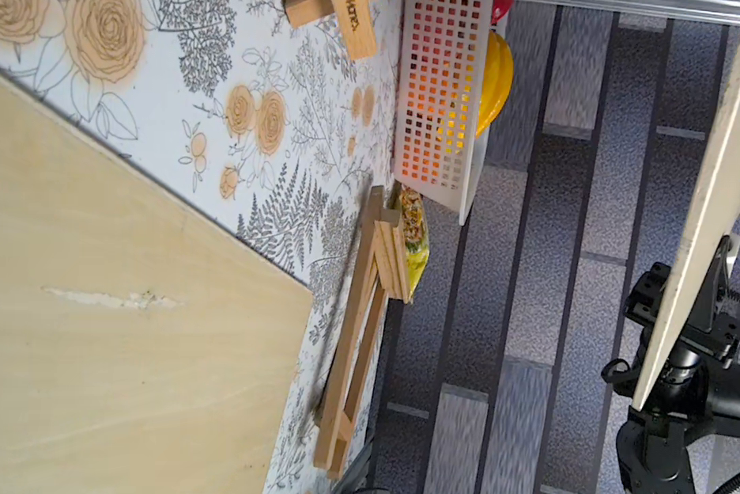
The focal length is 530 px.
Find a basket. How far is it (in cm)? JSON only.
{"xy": [447, 13], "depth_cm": 59.2}
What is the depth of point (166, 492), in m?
0.284
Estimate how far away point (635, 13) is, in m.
0.864
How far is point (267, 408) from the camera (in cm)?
40.1
